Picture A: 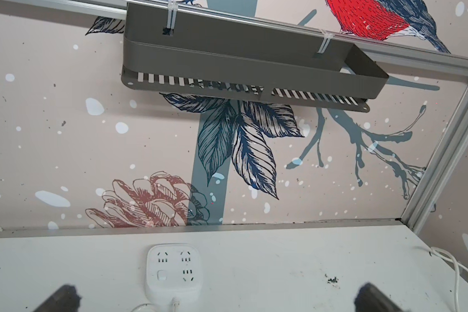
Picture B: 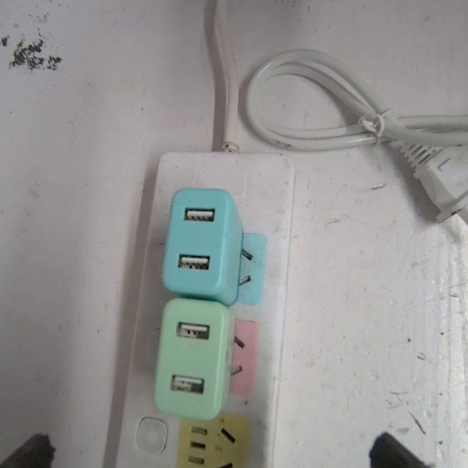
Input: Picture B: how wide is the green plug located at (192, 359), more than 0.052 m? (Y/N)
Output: N
